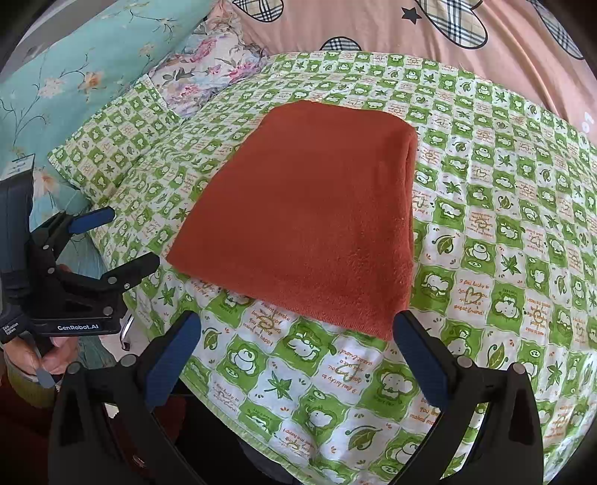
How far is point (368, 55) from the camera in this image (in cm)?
37.3

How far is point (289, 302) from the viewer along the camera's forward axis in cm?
18.2

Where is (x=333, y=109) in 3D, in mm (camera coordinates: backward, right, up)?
(-296, 56, 204)

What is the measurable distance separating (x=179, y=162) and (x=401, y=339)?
44.2 cm

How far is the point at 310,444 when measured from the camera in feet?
0.45

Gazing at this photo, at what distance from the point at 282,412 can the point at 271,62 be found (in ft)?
2.47

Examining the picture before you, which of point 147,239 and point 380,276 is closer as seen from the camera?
point 380,276

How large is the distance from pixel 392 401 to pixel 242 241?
18.9 centimetres

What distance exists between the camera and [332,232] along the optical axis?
7.42 inches

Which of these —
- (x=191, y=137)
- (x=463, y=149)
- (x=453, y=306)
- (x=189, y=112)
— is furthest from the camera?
(x=189, y=112)

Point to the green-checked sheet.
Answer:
(503, 231)

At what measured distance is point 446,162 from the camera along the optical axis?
253 mm

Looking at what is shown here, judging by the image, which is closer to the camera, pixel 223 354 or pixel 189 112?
pixel 223 354

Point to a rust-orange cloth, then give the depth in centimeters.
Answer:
(313, 216), 19.8 centimeters

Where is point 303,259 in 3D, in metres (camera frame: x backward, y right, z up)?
(-0.183, 0.006, -0.009)

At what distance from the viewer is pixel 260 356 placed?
7.10 inches

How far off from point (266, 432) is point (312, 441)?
0.144 ft

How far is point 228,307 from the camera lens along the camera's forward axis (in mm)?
206

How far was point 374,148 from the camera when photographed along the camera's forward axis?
0.760 ft
